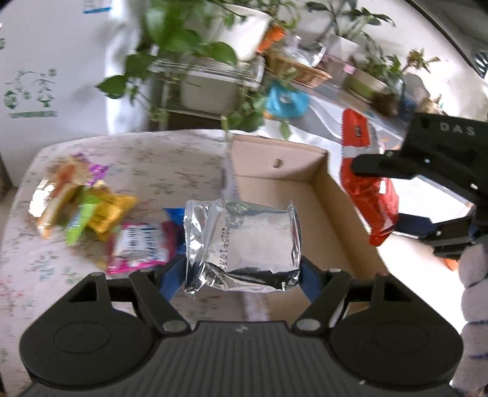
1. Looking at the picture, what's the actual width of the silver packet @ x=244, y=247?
About 7 cm.
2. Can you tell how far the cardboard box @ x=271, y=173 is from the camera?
Somewhere near 40 cm.
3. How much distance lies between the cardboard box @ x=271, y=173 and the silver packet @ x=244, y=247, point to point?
approx 29 cm
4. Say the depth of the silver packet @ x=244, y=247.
I'd estimate 12 cm.
